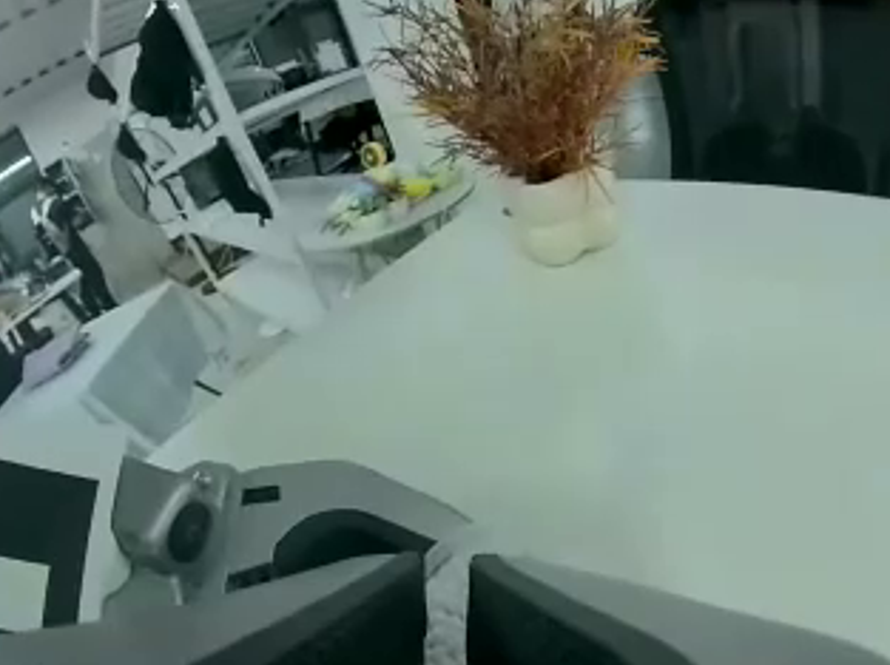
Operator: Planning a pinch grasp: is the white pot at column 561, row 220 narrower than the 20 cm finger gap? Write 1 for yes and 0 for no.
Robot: 1
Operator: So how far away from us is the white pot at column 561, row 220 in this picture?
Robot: ~35.5 cm
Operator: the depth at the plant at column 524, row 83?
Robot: ~27.5 cm
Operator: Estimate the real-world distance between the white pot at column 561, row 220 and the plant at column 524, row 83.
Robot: ~12.0 cm
